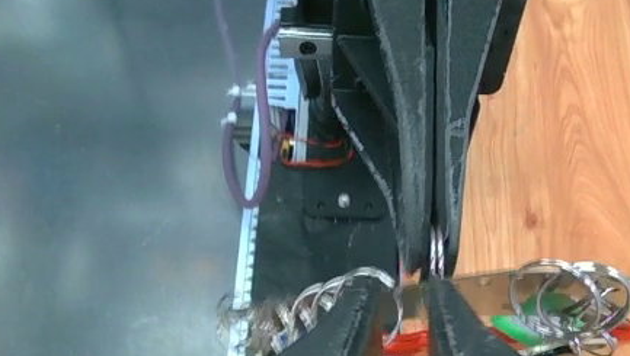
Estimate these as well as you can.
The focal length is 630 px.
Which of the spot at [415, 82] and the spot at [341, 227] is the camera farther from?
the spot at [341, 227]
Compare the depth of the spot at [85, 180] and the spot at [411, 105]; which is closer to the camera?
the spot at [411, 105]
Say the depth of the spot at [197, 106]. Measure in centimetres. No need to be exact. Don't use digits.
fifty-nine centimetres
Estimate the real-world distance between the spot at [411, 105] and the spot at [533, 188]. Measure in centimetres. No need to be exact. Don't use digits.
forty-two centimetres
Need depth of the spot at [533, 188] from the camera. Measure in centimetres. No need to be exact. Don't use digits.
fifty-four centimetres
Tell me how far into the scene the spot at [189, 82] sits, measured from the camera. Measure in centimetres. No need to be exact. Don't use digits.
sixty centimetres
